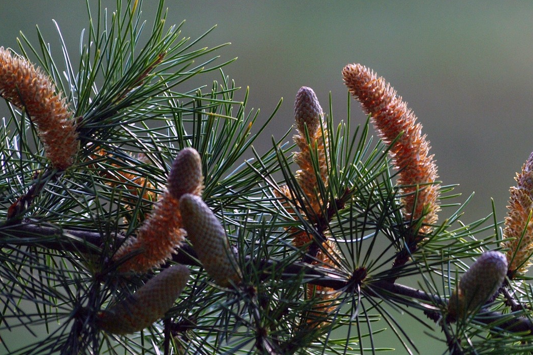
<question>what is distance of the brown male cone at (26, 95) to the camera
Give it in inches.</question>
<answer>13.4</answer>
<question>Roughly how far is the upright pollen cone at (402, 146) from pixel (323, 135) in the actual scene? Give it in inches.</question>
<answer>1.0</answer>
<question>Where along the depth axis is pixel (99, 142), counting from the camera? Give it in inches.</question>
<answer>14.4</answer>
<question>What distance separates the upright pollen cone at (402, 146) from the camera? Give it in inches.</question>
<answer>13.9</answer>
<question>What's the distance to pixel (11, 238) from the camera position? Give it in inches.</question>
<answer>13.3</answer>
